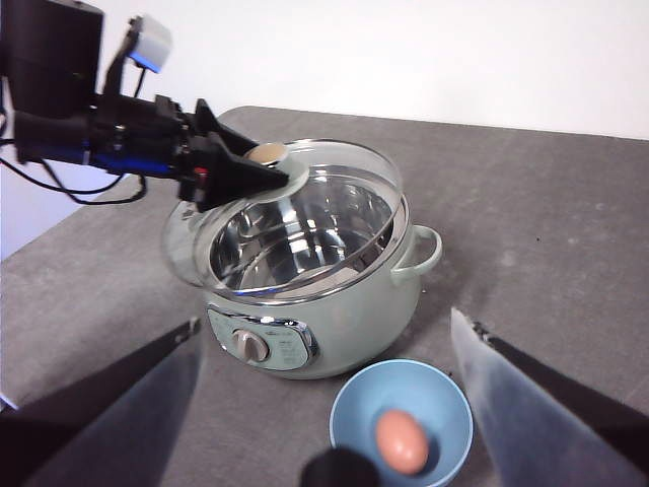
Estimate depth: the point at <486, 321>. Measure in mm. Roughly is fine. Just the number.
=> 512
Locate a brown egg with one point.
=> <403, 439>
